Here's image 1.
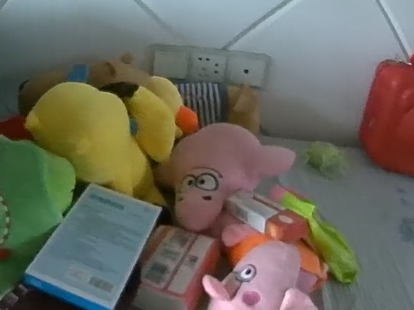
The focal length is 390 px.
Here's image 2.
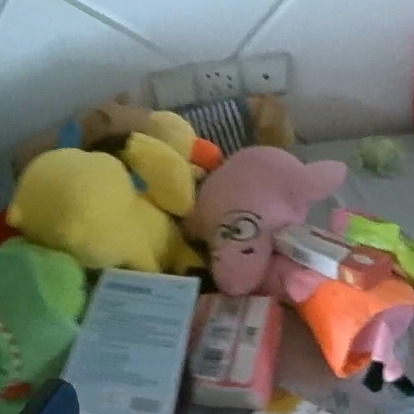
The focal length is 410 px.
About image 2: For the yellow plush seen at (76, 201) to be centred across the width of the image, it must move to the right.
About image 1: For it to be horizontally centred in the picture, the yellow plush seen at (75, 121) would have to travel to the right.
